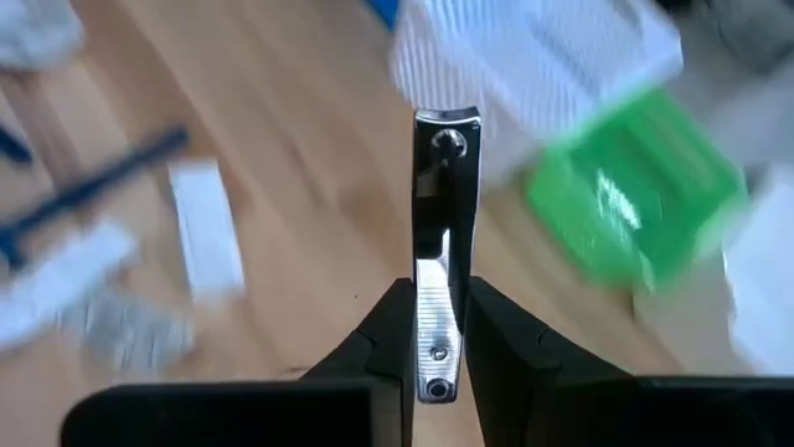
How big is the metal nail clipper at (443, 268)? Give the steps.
Real span ~ 7.2 cm
Endpoints: (441, 403), (447, 111)
Apparent span = sqrt((447 - 441)**2 + (403 - 111)**2) = 292 px
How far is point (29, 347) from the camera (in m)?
0.191
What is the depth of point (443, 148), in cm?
8.5
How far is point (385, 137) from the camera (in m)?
0.307
